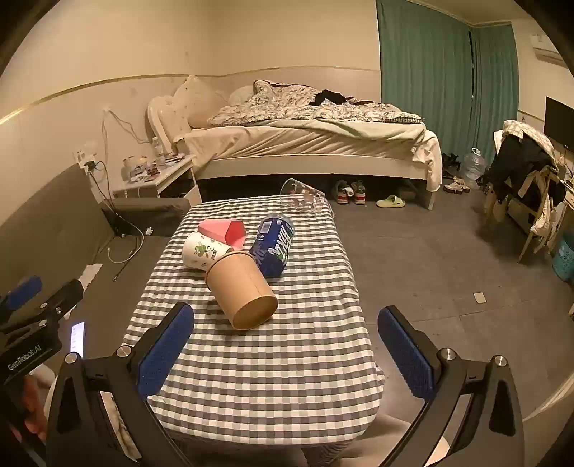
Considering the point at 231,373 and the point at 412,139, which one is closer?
the point at 231,373

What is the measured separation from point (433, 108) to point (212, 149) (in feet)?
9.720

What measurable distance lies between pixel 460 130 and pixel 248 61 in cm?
316.1

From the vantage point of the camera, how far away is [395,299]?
91.3 cm

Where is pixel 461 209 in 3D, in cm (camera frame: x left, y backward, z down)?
(-155.5, -150.8, -28.5)

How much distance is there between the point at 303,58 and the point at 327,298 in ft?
9.516

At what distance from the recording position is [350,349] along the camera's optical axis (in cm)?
26.9

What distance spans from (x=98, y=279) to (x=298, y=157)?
1335 mm

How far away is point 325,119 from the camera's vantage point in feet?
4.221

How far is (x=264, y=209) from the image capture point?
0.574 meters

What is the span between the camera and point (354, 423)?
0.609 feet

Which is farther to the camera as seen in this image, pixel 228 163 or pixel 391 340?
pixel 228 163

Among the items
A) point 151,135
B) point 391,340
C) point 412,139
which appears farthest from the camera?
point 151,135

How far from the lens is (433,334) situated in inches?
28.83

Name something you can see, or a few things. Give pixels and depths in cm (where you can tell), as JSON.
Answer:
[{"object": "pink cup", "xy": [226, 232], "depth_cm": 40.9}, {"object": "counter", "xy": [273, 366], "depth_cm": 25.9}, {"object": "blue bottle", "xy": [273, 244], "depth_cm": 36.4}, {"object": "clear plastic cup", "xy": [301, 199]}]

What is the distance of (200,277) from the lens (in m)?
0.395

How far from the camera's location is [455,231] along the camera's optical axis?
126.6 cm

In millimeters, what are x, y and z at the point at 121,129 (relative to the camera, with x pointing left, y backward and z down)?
(1072, -989, -724)
